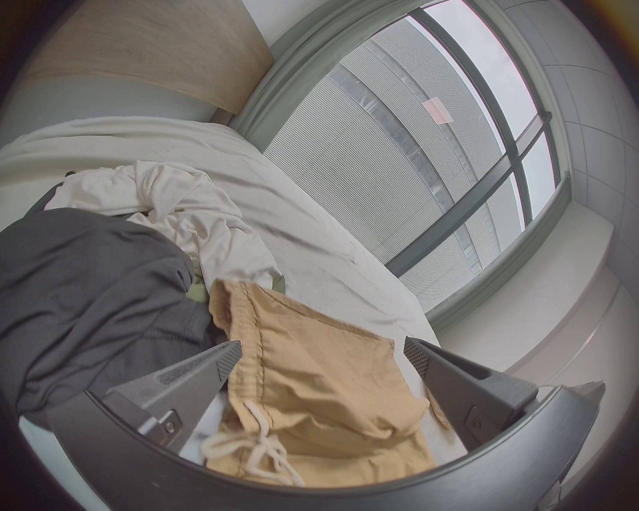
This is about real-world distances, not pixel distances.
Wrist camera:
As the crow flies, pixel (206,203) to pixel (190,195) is 2.5 centimetres.
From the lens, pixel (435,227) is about 125.3 centimetres away.
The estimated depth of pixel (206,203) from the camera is 20.9 centimetres.
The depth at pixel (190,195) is 18.9 centimetres.
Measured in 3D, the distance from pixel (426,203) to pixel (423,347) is 142.3 centimetres.
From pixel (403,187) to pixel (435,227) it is 45.5 centimetres.
